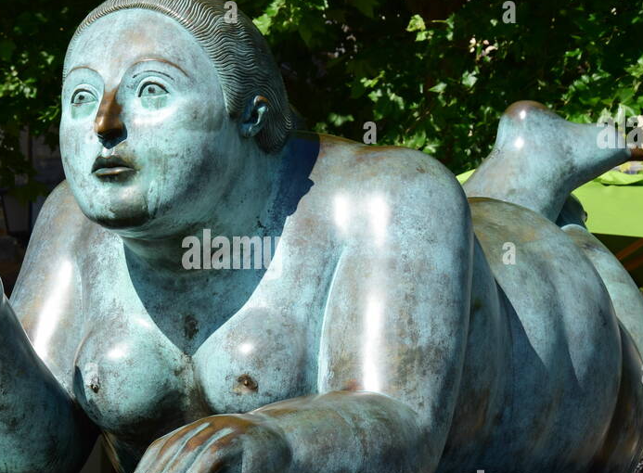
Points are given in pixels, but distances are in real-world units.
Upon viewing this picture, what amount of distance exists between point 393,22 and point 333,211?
30.2ft

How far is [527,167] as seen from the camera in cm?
474

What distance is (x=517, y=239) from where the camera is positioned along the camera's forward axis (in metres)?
4.11

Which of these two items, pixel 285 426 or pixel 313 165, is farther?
pixel 313 165

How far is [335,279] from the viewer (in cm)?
344

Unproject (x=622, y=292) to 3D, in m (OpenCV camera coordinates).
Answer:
(0.81, 0.15, 4.50)

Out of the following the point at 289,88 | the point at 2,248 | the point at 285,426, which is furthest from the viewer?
the point at 2,248

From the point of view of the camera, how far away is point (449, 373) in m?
3.34

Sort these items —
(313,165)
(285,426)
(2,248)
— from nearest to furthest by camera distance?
(285,426) < (313,165) < (2,248)

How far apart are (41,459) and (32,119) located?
7889 millimetres

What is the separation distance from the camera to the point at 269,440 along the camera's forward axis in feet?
9.53

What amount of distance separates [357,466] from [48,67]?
8.25 metres

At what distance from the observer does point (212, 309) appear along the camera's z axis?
345 cm

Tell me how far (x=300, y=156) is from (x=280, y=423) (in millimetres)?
824

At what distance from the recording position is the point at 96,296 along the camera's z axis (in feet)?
11.9

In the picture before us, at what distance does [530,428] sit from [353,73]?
26.3 ft

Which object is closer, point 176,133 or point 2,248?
point 176,133

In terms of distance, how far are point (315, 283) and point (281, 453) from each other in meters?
0.60

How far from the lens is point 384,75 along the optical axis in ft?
37.0

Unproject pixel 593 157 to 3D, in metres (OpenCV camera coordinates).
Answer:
(0.77, -0.22, 4.74)

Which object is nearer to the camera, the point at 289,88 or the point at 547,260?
the point at 547,260

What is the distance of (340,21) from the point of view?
11407 millimetres

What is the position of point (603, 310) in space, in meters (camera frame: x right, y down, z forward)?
(0.69, 0.18, 4.09)
